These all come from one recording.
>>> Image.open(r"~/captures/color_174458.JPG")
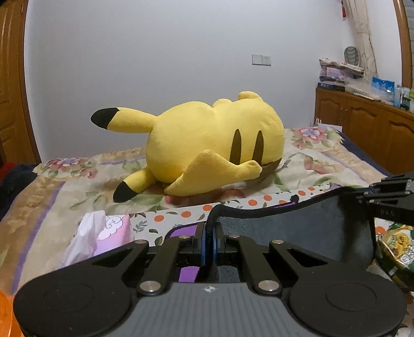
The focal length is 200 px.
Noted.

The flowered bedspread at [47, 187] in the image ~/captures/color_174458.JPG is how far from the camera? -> 49.6 centimetres
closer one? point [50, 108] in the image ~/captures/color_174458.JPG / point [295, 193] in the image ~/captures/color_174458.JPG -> point [295, 193] in the image ~/captures/color_174458.JPG
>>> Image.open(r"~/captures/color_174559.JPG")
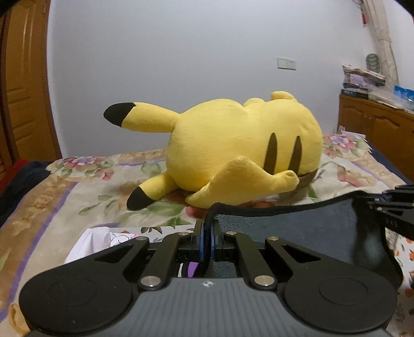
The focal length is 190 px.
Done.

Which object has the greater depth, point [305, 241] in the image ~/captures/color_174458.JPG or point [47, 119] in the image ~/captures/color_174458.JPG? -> point [47, 119] in the image ~/captures/color_174458.JPG
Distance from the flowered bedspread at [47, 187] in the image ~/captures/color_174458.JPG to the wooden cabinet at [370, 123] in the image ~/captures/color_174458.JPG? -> 183.7 centimetres
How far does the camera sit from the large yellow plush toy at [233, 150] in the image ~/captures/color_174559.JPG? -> 37.1 centimetres
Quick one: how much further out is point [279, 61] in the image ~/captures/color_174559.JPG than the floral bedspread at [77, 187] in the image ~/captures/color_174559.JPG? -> 76.5 centimetres
